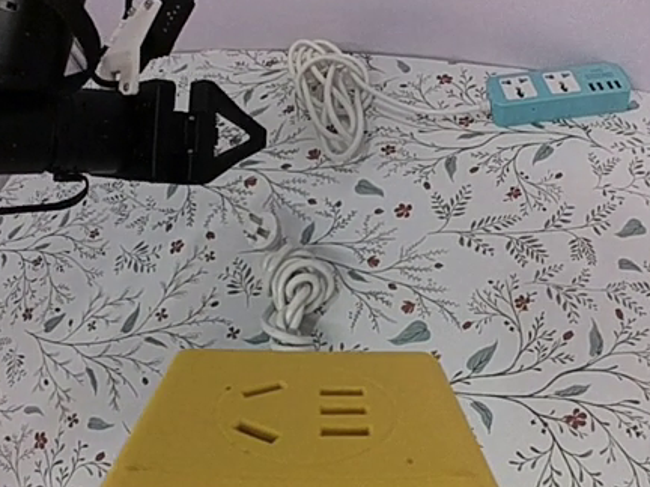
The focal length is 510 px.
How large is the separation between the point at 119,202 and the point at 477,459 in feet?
1.944

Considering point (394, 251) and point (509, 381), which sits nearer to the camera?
point (509, 381)

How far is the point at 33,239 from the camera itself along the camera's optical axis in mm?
599

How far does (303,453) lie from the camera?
0.071 meters

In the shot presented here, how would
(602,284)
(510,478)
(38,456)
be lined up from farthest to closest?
(38,456)
(602,284)
(510,478)

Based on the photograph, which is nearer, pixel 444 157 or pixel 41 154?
pixel 41 154

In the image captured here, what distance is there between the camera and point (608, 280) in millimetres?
393

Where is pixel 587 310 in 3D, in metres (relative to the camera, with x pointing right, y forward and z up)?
(0.218, 0.385, -0.052)

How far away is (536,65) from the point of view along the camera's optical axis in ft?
1.768

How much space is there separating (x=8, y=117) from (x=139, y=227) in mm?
319

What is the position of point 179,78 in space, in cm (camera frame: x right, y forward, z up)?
(-20.9, 70.6, 24.3)

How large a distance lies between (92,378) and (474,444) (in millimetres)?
473

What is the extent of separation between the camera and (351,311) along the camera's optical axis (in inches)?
17.19

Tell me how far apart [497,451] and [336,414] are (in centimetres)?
31.6

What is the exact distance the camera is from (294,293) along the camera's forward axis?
41.7 centimetres

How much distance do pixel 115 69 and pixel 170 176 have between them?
81mm

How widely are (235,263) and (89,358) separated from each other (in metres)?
0.180

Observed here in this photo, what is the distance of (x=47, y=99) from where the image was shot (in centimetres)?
26.1

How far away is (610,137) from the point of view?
0.472 meters

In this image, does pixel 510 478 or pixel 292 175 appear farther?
pixel 292 175

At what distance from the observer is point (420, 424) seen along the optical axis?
79 millimetres

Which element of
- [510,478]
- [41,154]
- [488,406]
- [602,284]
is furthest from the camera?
[602,284]

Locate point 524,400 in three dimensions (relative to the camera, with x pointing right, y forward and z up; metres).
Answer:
(0.154, 0.360, -0.117)
